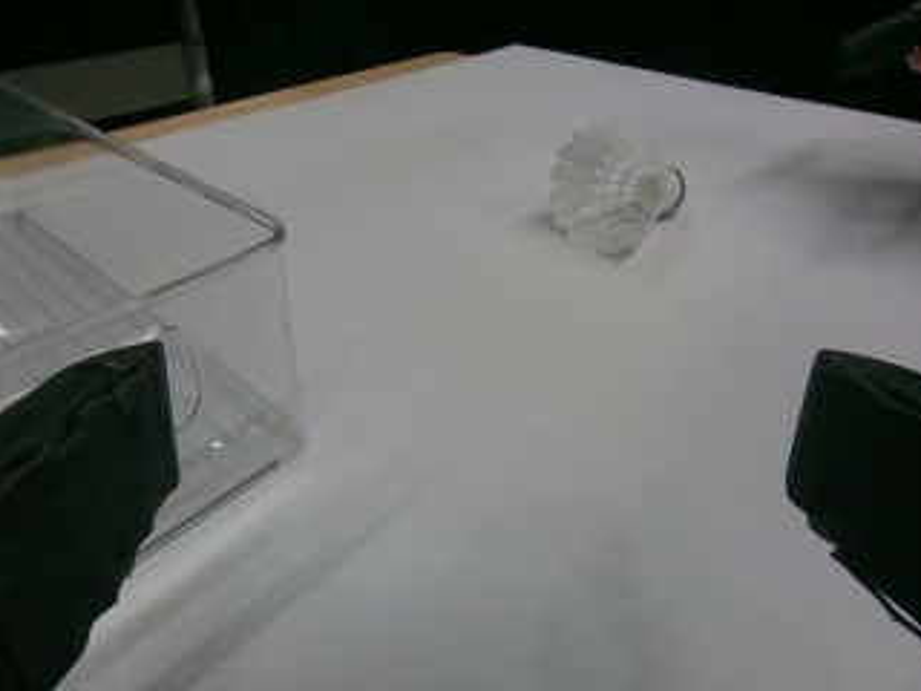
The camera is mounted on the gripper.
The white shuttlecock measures 59 millimeters across.
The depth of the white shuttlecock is 316 millimeters.
